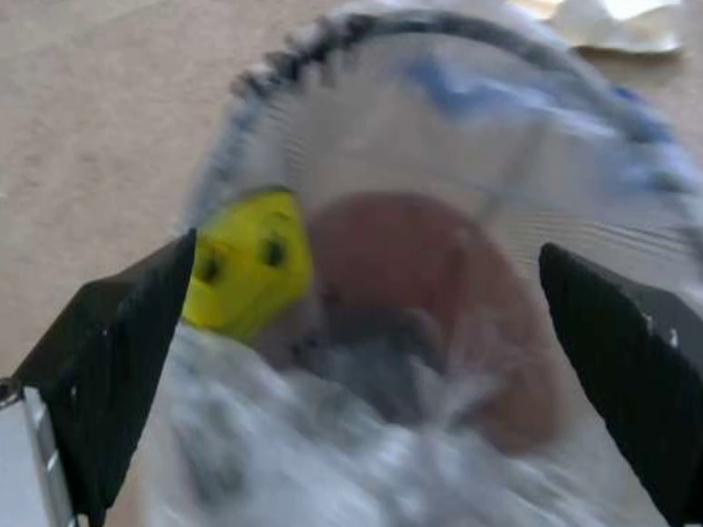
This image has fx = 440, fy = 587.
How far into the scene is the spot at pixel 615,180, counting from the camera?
around 216 mm
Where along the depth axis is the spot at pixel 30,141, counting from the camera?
around 445 mm
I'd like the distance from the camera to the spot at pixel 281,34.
around 528 mm
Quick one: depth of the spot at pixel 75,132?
around 455 mm
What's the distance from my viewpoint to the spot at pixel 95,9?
around 506 mm
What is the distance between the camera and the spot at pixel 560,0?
around 571 mm
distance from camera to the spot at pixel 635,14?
around 573 mm
